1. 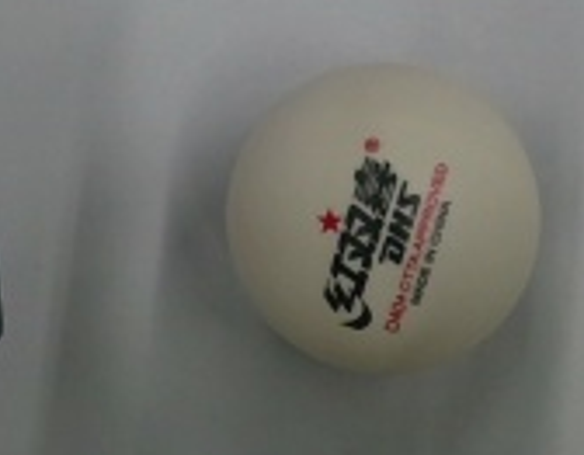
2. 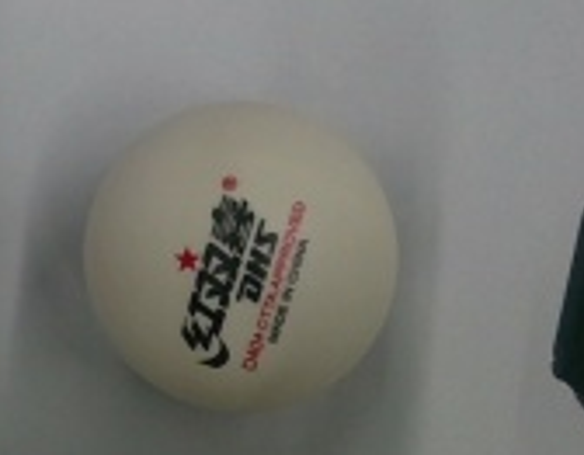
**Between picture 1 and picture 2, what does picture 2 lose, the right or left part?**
left

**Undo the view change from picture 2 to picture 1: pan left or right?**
right

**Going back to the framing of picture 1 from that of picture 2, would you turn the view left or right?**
left

